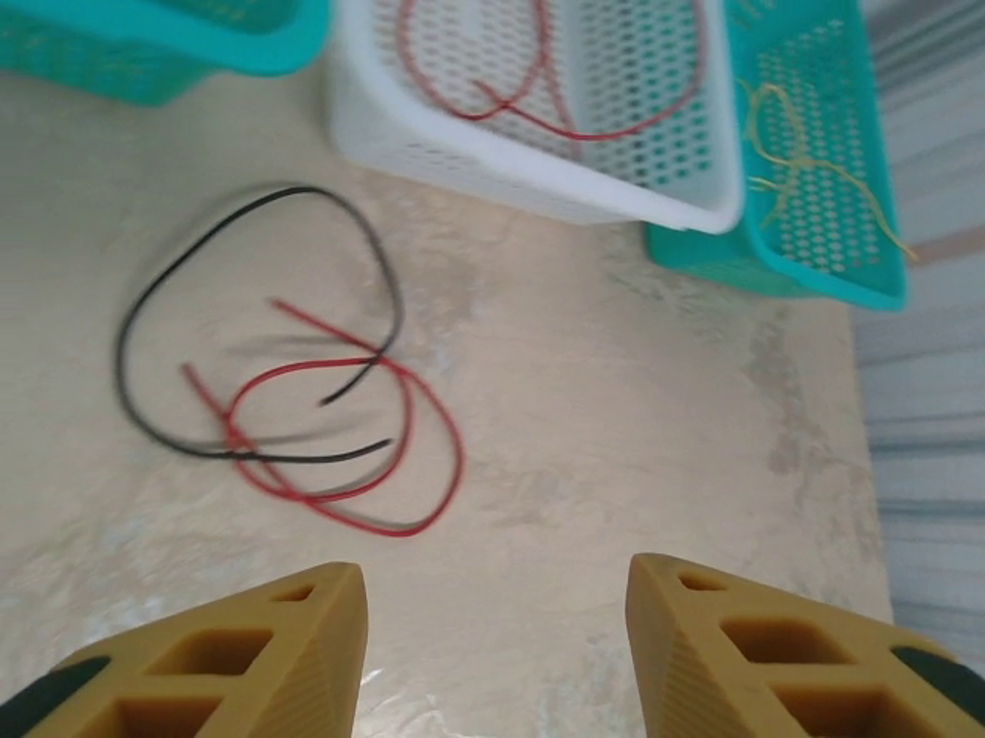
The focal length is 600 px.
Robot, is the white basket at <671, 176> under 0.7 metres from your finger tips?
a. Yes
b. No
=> a.
